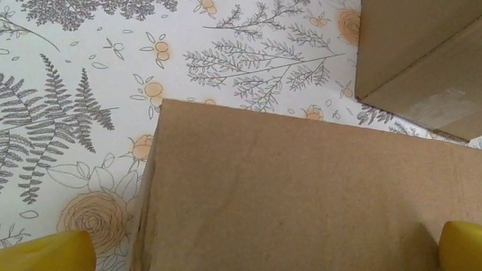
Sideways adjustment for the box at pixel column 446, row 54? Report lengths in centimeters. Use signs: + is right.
12.9
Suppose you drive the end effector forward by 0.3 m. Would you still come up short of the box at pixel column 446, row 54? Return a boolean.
False
